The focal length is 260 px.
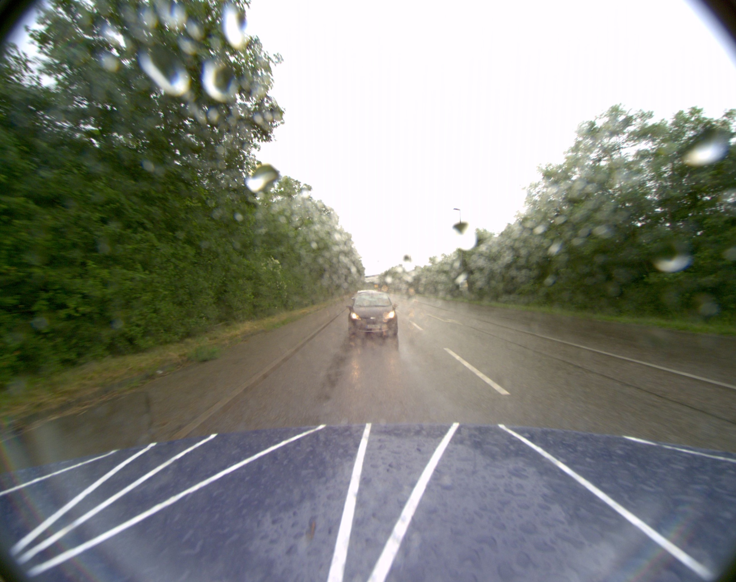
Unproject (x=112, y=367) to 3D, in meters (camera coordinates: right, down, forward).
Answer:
(-5.20, 1.49, 5.22)

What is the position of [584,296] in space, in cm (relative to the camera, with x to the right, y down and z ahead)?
(1218, 13, 1464)

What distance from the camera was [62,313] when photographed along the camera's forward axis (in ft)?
14.1

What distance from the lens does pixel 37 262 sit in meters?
4.60

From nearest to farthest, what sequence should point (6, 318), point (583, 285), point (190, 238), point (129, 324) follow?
point (6, 318)
point (129, 324)
point (190, 238)
point (583, 285)

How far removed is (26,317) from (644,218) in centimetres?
1681

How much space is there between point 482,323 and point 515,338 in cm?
345

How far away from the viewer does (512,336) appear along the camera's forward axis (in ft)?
28.0

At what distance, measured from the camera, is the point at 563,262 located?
1521cm

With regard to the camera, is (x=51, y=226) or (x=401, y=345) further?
(x=401, y=345)

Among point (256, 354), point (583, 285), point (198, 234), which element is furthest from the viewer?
point (583, 285)

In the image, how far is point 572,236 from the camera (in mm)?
13044

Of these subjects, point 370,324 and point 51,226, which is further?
point 370,324

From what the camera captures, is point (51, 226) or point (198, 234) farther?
point (198, 234)

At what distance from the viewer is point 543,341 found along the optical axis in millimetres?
7571

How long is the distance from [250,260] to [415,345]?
8862mm

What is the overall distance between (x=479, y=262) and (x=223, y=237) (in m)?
21.3

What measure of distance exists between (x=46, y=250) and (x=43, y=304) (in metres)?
0.91

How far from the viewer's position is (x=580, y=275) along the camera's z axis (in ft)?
42.9

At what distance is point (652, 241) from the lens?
9.27 metres

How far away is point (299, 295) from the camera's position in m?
19.1

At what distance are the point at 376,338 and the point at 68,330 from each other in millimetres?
6600

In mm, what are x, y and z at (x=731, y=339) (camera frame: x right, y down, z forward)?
(9495, 1199, 6787)
